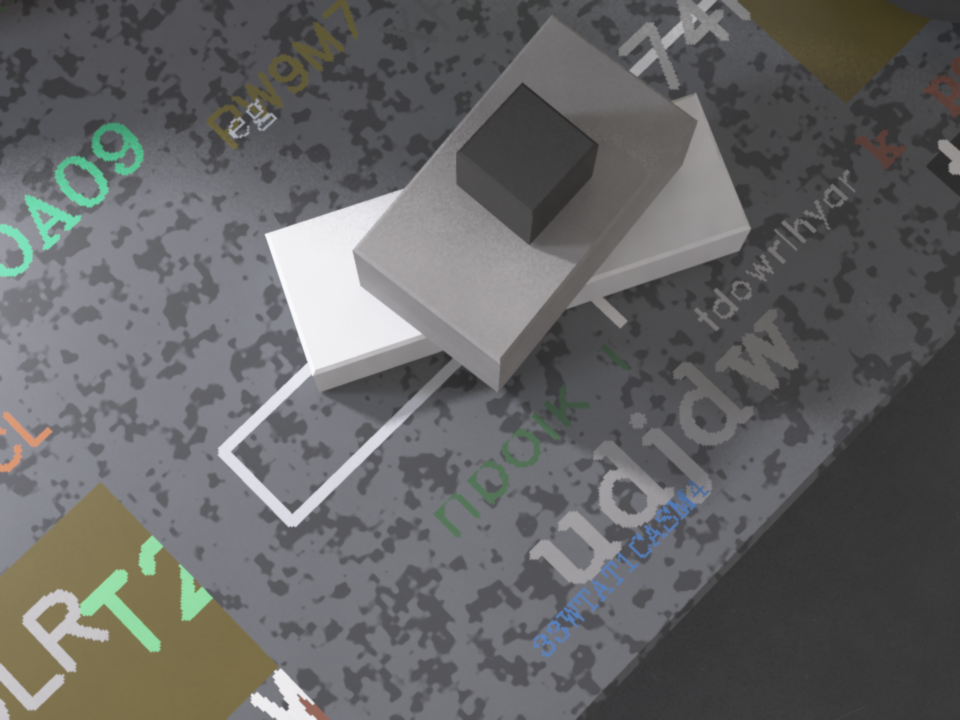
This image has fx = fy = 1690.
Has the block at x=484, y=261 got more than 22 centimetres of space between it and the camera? Yes.
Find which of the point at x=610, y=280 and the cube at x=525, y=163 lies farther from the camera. The point at x=610, y=280.
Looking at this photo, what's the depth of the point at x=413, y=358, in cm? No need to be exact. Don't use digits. Forty-six centimetres.
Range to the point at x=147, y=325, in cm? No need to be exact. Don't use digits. Forty-seven centimetres.
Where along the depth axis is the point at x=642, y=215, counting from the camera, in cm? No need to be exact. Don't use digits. Forty-five centimetres.
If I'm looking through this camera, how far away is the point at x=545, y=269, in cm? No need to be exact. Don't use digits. Forty-one centimetres.
